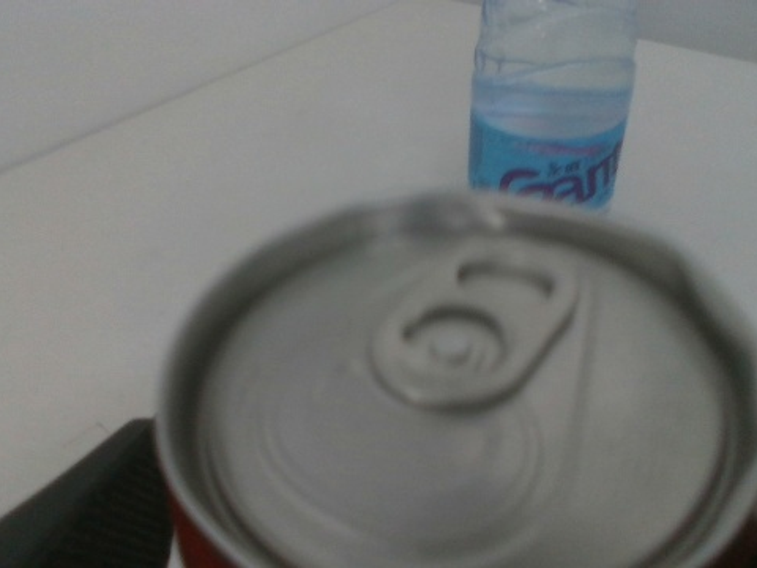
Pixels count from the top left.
the can along-axis offset from fingertips (cm) ... 11.5
the can side relative to gripper (left/right) ... right
